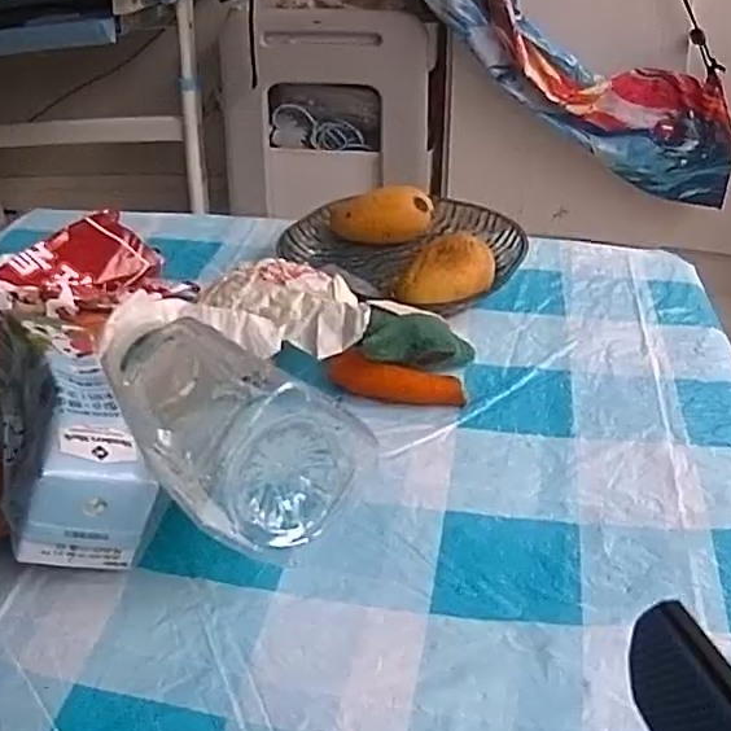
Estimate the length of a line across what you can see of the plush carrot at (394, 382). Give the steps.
Physical size: about 6.8 cm
Edges: (326, 362), (464, 403)
Size in pixels = sqrt((464 - 326)^2 + (403 - 362)^2) = 144 px
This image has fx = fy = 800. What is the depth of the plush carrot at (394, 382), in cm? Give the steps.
Distance = focal length * physical size / size in pixels = 800 * 6.8 / 144 = 37.8 cm
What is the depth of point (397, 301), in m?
0.434
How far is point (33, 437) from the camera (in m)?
0.281
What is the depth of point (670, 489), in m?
0.311
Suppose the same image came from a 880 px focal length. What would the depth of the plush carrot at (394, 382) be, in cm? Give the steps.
Distance = focal length * physical size / size in pixels = 880 * 6.8 / 144 = 41.6 cm
